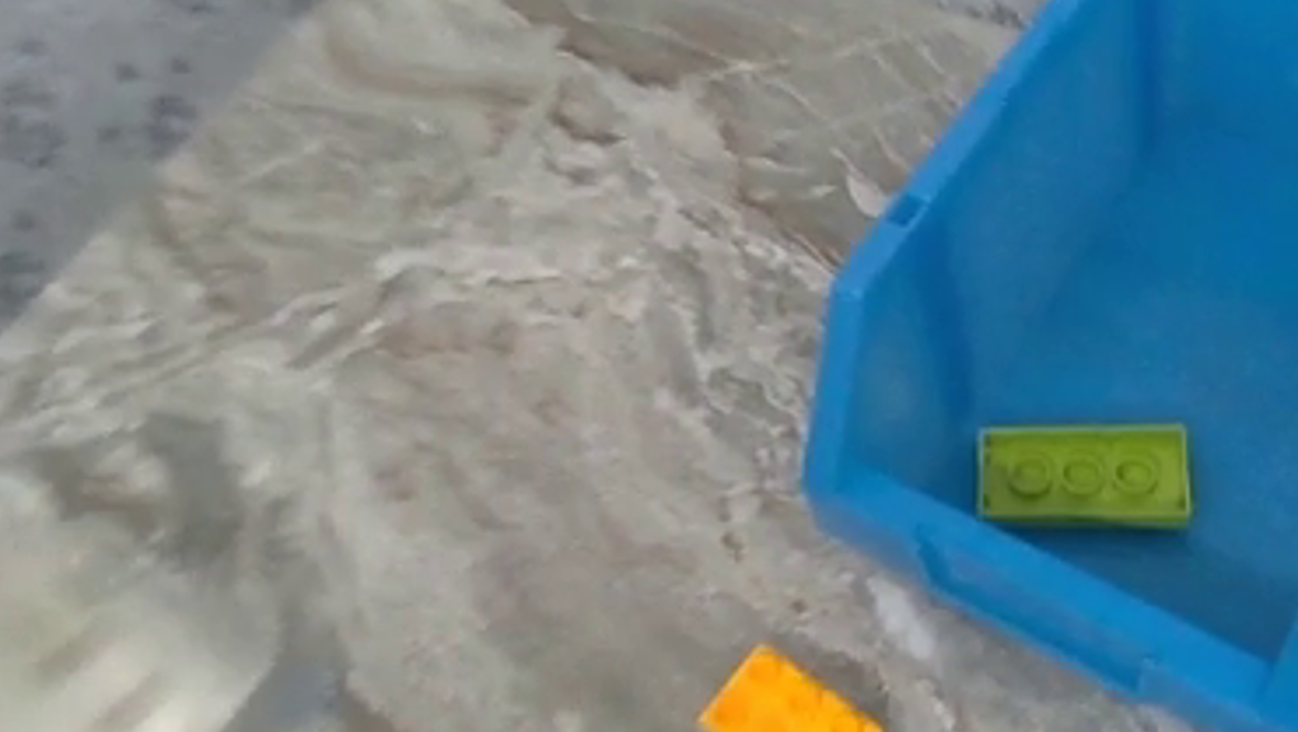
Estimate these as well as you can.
Suppose the orange six-stud brick at [792, 726] is dragged straight away from the green brick at [1086, 474]. Which way does it move in the camera's view, right or left?
left
Would the orange six-stud brick at [792, 726] have a bigger row number than the green brick at [1086, 474] in an image array where row 0 is the top?
yes
If someone viewed this photo upside down, would the green brick at [1086, 474] look higher than the orange six-stud brick at [792, 726] to them?
no
